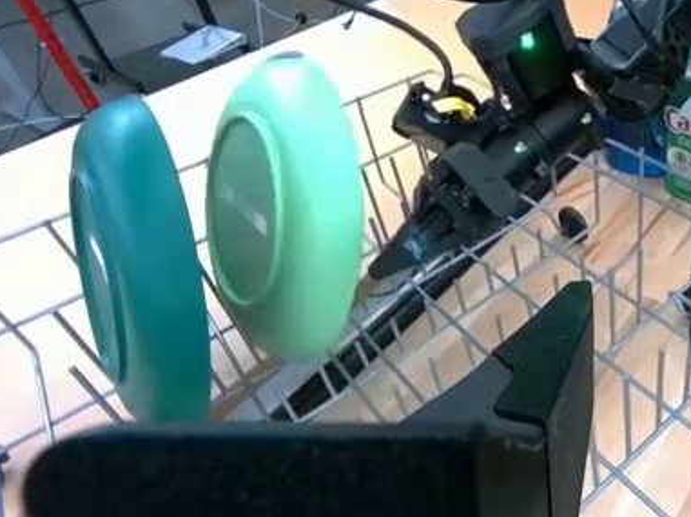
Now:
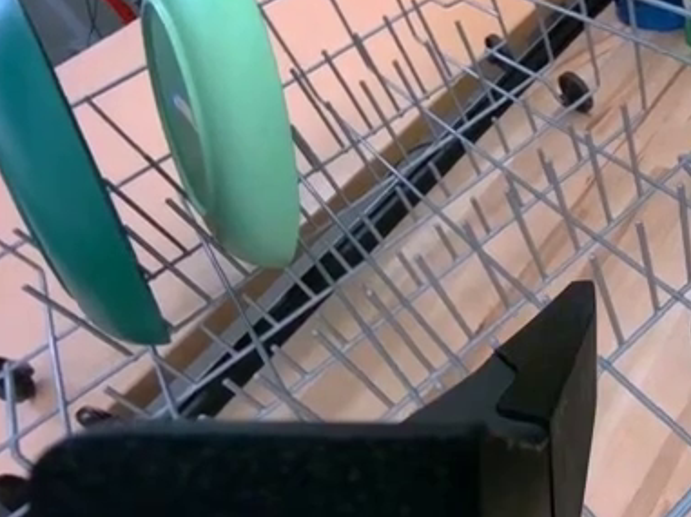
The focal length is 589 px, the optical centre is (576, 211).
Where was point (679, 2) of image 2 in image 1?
[664, 158]
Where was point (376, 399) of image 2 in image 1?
hidden
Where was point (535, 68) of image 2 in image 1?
[536, 198]
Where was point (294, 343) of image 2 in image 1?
hidden
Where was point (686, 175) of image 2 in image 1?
[674, 308]
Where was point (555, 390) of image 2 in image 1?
on the gripper
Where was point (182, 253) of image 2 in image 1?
hidden
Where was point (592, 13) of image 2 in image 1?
[583, 154]
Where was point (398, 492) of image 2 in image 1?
on the gripper
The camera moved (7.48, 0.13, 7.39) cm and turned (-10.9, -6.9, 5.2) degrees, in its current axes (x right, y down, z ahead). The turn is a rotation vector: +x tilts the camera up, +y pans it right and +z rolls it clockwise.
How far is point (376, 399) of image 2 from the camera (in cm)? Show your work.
Match in image 1: hidden, so can't triangulate
Depth ≈ 41.9 cm
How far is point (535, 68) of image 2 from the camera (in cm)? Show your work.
Match in image 1: (536, 198)
Lens distortion: small
Corrected for the turn = (536, 198) rotated by (10.9, 6.9, -5.2) degrees = (601, 85)
Shift in x = 601 − 535 = 66 px
Pixels from centre = 601 − 576 = 25 px
Depth = (focal length × move right − pixels from centre × move ahead) ÷ shift = (589 × 7.48 − 25 × 7.39) ÷ 66 = (4405.72 − 184.75) ÷ 66 = 4220.97 ÷ 66 = 64.0 cm
